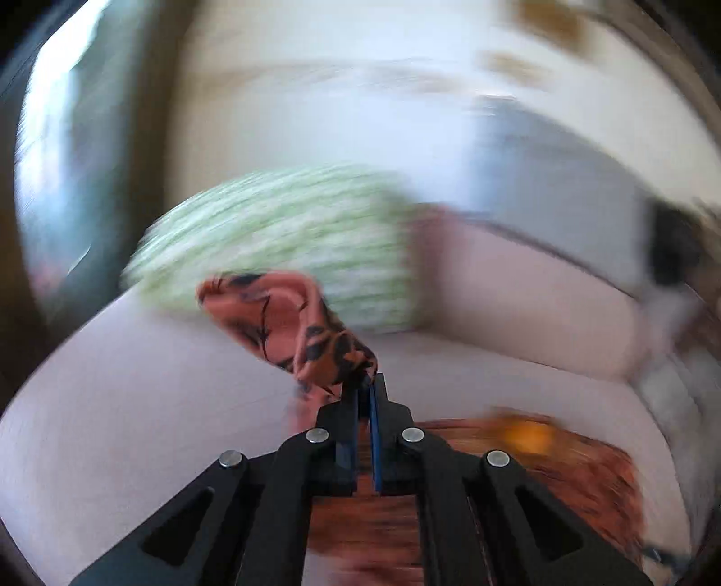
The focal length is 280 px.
[request] Of point (541, 454) and point (318, 77), which has the smaller depth?
[reply] point (541, 454)
[request] Which has the lower depth value, point (212, 416) or point (425, 352)?
[reply] point (212, 416)
[request] Using depth, how far is point (212, 416) from point (483, 390) (cm)? Just the number.
[reply] 40.8
[request] Let me know the depth of point (343, 506). Give it in cm. Just the number.
[reply] 22.0
[request] Of point (483, 390) and point (519, 145), which has the smaller depth?
[reply] point (483, 390)
